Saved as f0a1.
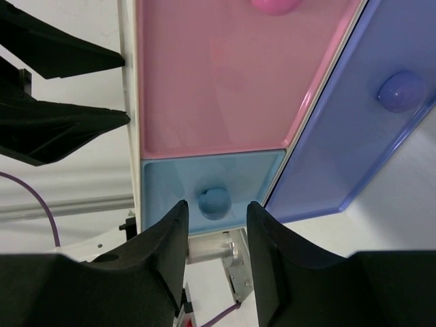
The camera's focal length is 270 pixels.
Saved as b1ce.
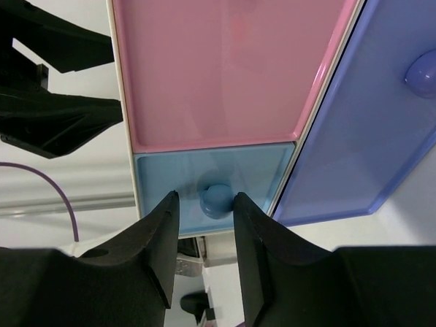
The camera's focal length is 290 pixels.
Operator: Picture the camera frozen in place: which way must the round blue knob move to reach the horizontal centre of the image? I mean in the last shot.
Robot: Left.
